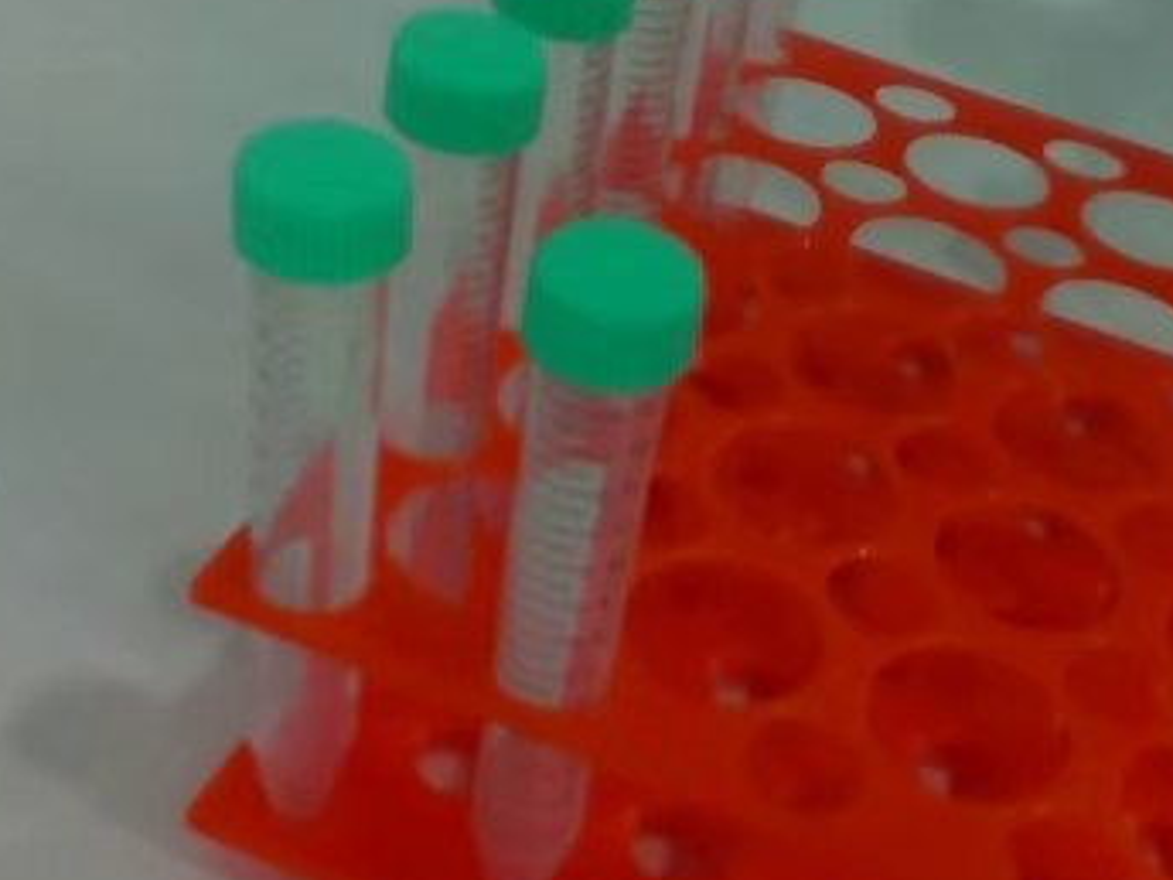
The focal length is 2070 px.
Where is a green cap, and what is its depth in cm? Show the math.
Location: (318, 189)
Opposite edges: (236, 202), (410, 202)
Size in the image = 410 − 236 = 174 px
Actual size ≈ 2.0 cm
Depth = focal length × actual size / size in the image = 2070 × 2.0 / 174 = 23.8 cm
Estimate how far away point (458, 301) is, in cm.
29.3
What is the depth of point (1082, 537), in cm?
32.2
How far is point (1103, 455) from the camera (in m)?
0.347
